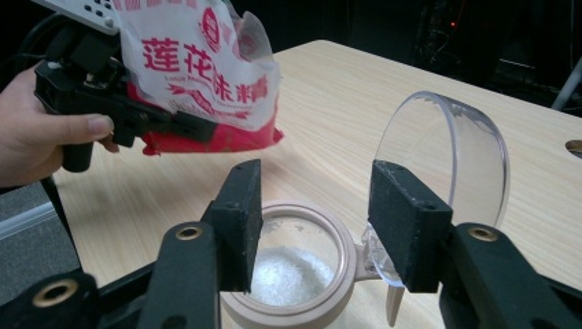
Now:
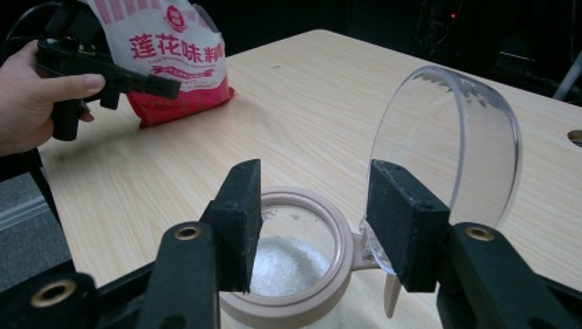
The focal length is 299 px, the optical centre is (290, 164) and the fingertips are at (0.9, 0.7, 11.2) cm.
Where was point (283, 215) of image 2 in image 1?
[288, 227]
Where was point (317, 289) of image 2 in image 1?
[323, 299]
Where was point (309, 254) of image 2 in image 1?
[313, 264]
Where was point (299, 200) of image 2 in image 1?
[304, 213]
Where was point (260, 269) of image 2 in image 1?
[266, 279]
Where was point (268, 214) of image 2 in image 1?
[274, 225]
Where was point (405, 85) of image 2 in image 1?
[405, 104]
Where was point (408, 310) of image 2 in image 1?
[409, 319]
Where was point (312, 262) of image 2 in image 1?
[316, 272]
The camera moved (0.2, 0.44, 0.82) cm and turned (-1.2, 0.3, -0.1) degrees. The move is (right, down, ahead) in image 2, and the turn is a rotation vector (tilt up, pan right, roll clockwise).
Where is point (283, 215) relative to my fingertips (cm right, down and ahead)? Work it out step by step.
Same point in image 1: (288, 227)
Lens distortion: small
Without the rotation = (288, 227) rotated by (1.2, -0.3, 0.1) degrees = (286, 220)
Parallax in y = 220 − 215 = 5 px, too small to triangulate
Depth ≈ 18.2 cm
Right of the camera = (x − centre x) × depth ÷ focal length = (283 − 290) × 18.2 ÷ 299 = -0.4 cm
Down from the camera = (y − centre y) × depth ÷ focal length = (215 − 164) × 18.2 ÷ 299 = 3.1 cm
Offset = (right, down, depth) − fingertips = (-0.4, 3.1, 18.2) − (0.9, 0.7, 11.2) = (-1.3, 2.4, 7.0) cm
Between the fingers? no
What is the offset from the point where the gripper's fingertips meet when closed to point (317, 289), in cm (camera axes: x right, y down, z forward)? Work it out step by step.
Same point in image 1: (323, 299)
Lens distortion: small
Without the rotation = (323, 299) rotated by (1.2, -0.3, 0.1) degrees = (321, 292)
Parallax in x = 321 − 317 = 4 px, too small to triangulate
Depth ≈ 13.5 cm
Right of the camera = (x − centre x) × depth ÷ focal length = (317 − 290) × 13.5 ÷ 299 = 1.2 cm
Down from the camera = (y − centre y) × depth ÷ focal length = (289 − 164) × 13.5 ÷ 299 = 5.6 cm
Offset = (right, down, depth) − fingertips = (1.2, 5.6, 13.5) − (0.9, 0.7, 11.2) = (0.3, 4.9, 2.3) cm
Between the fingers? no
